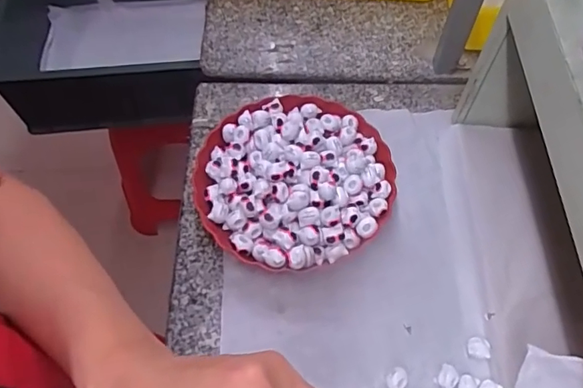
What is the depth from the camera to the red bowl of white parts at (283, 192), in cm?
61.9
